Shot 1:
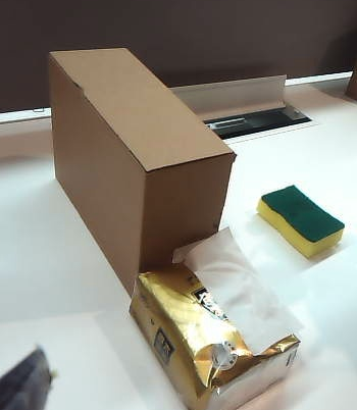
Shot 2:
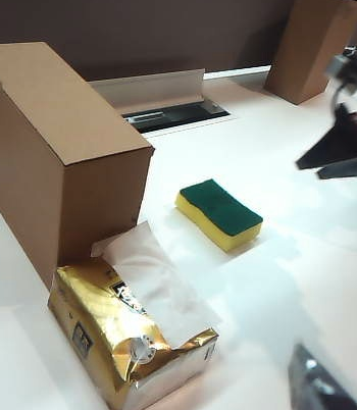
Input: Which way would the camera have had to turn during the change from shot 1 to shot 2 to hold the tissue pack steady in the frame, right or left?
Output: left
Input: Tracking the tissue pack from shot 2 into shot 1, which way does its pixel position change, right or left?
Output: right
